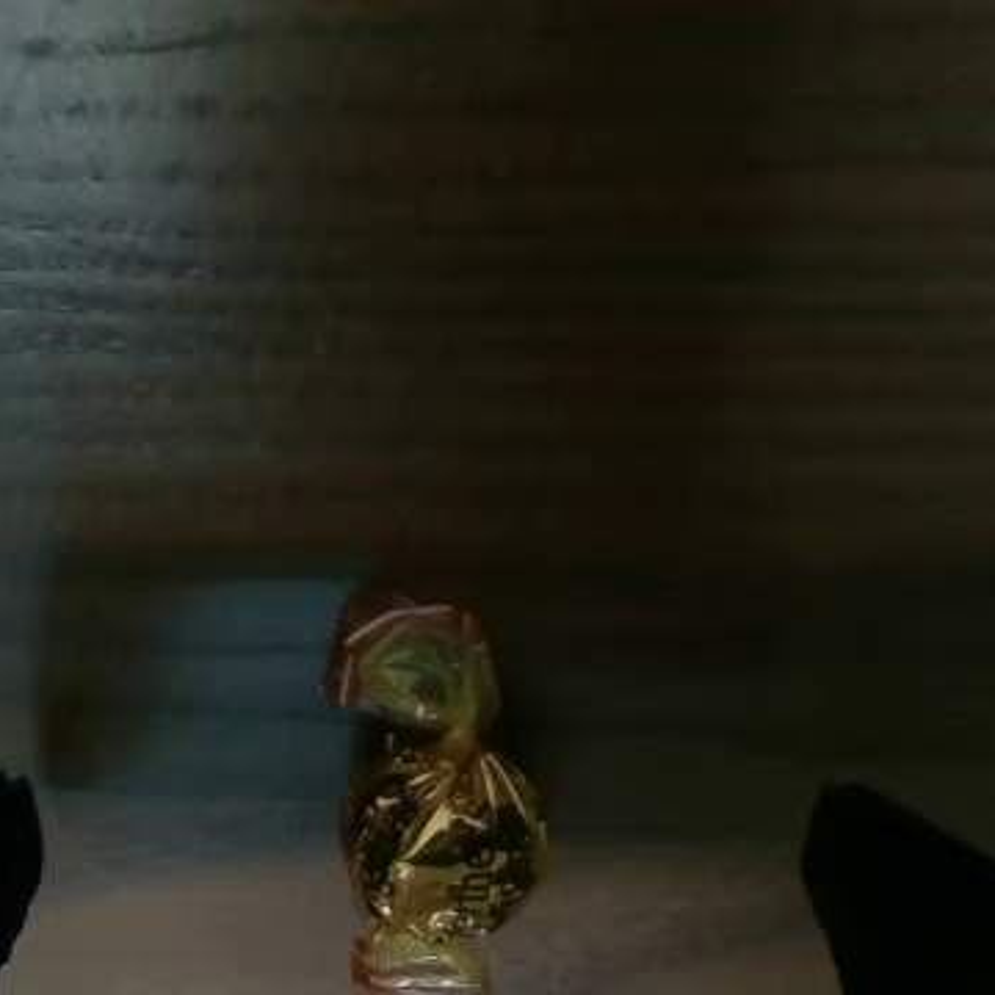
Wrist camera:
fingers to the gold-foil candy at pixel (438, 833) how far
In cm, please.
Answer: 0.7 cm
